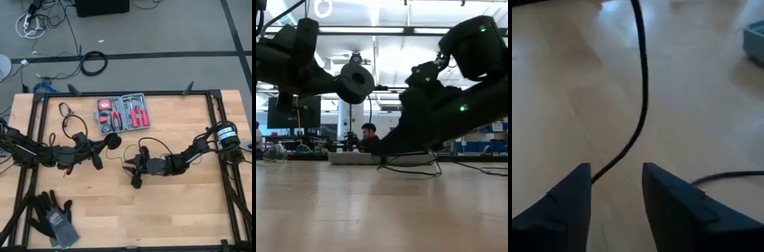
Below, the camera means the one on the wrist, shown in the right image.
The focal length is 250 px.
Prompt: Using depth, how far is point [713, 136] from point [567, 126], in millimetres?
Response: 97 millimetres

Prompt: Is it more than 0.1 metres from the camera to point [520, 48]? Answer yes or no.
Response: yes

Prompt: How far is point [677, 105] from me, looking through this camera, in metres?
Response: 0.191 metres

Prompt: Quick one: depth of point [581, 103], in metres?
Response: 0.191 metres

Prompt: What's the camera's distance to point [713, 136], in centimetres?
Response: 16.8 centimetres

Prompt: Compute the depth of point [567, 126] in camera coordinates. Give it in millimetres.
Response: 171 millimetres

